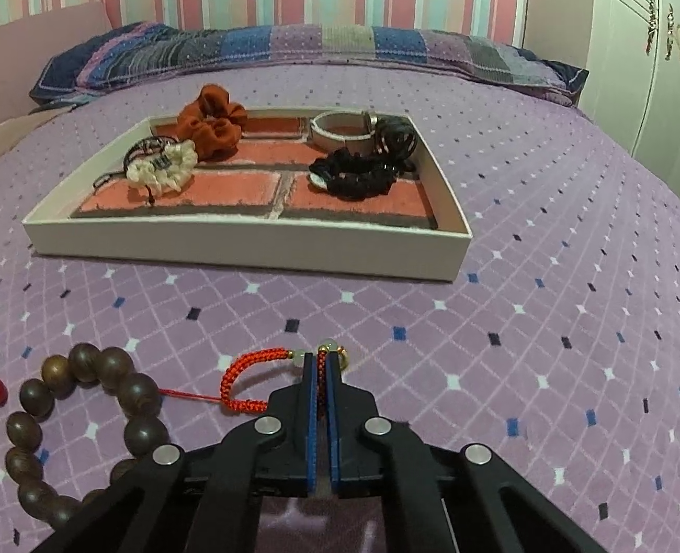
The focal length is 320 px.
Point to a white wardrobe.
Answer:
(657, 55)

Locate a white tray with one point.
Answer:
[264, 251]

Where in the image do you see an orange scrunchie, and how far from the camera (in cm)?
(212, 123), 28.6 cm

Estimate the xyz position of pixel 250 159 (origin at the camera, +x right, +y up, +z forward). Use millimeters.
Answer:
(-87, 116, 295)

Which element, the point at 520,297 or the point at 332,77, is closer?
the point at 520,297

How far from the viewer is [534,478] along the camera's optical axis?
0.10 metres

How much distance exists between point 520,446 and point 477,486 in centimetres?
8.1

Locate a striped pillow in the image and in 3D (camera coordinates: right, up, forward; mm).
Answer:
(306, 52), at (-87, 681, 811)

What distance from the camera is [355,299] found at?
0.17m

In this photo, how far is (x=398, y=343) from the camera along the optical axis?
0.497ft

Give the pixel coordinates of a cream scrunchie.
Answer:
[162,175]

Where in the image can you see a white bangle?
[343,131]

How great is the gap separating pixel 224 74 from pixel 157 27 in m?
0.96

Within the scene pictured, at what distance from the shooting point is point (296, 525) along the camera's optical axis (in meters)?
0.09

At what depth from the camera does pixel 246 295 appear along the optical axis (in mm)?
169

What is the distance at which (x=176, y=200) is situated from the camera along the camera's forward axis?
23.8 cm

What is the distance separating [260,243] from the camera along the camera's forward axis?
0.563 ft

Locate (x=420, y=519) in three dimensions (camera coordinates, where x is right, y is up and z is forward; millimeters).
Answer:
(16, -45, 47)

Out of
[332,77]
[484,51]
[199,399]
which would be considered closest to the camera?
[199,399]

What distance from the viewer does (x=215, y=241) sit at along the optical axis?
0.17 metres

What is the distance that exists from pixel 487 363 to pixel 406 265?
0.228ft

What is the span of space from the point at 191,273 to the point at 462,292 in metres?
0.16

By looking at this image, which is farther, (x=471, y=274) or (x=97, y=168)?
(x=97, y=168)
